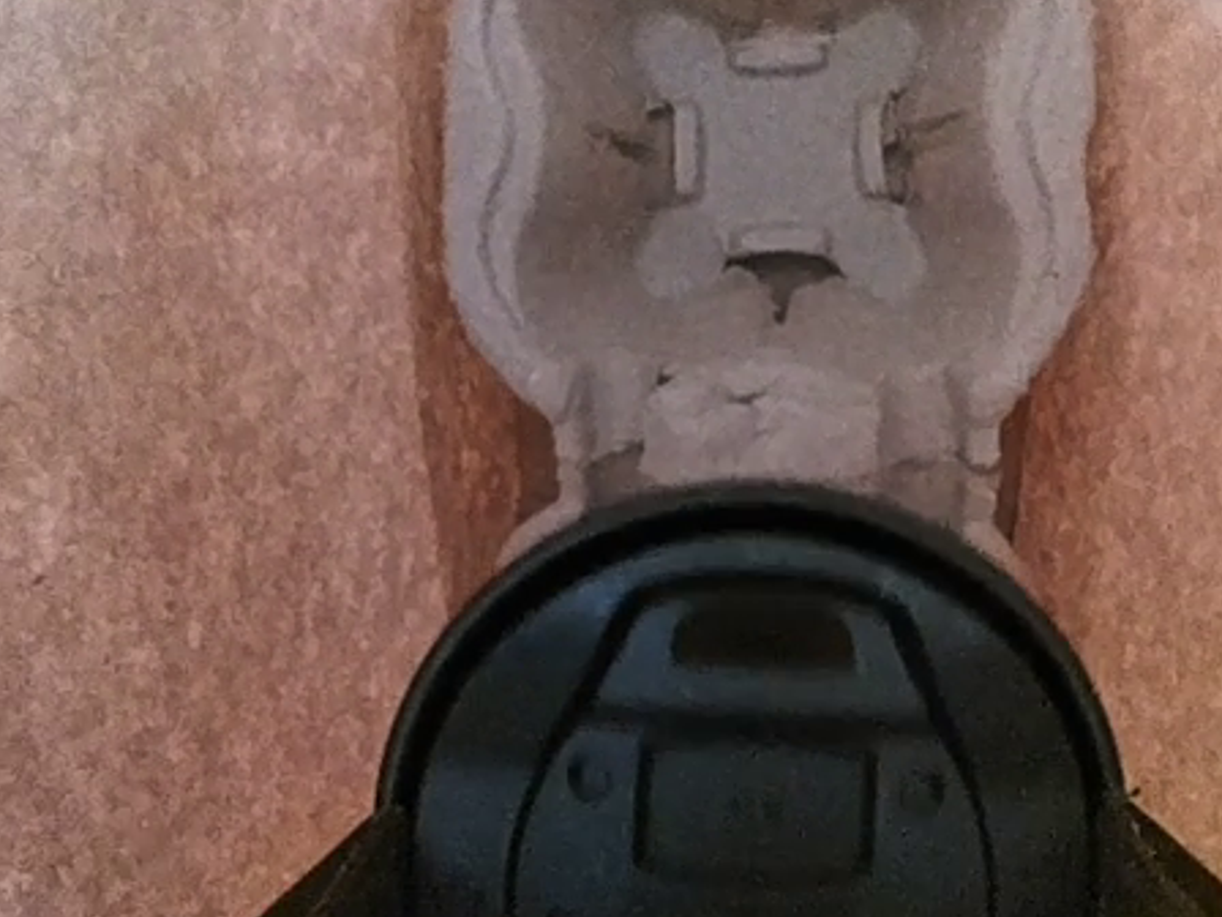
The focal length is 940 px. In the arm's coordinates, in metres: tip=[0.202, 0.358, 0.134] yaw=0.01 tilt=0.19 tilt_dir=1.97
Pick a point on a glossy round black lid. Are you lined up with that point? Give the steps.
Glossy round black lid: pixel (754, 768)
Going straight down, the gripper lands at: (752, 871)
Offset right in the picture ≈ 0.001 m
Offset up in the picture ≈ 0.017 m
Picture right, in the arm's axes = (cos(yaw), sin(yaw)) = (cos(0.01), sin(0.01)) = (1.000, 0.010)
Picture up, in the arm's axes = (-sin(yaw), cos(yaw)) = (-0.010, 1.000)
Move = offset right × picture right + offset up × picture up = 0.001 × (1.000, 0.010) + 0.017 × (-0.010, 1.000) = (0.001, 0.017) m
Goal = tip + move = (0.202, 0.358) + (0.001, 0.017) = (0.203, 0.375) m
Length of the move = √(0.001² + 0.017²) = 0.017 m
Lined up (within 0.02 m)? 0.017 < 0.02, so yes
